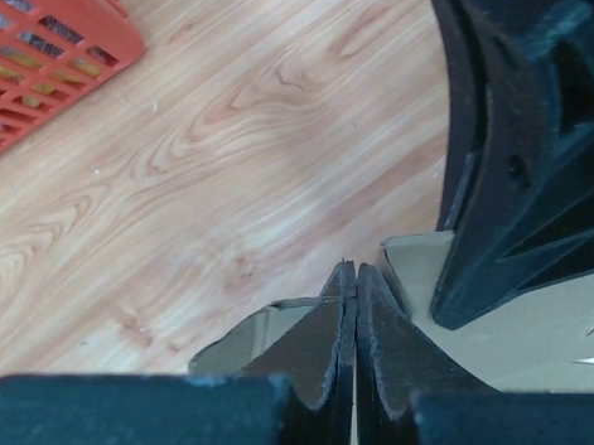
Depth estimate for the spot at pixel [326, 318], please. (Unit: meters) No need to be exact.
Around 0.10 m.
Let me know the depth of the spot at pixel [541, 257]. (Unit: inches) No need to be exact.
It's about 6 in away.
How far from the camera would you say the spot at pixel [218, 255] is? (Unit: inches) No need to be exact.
I'd estimate 15 in.
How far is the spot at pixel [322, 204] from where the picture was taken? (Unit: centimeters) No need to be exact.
Roughly 37 cm.
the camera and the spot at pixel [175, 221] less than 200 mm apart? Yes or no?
No.
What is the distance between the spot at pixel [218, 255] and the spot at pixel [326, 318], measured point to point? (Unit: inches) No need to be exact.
Estimated: 12 in.
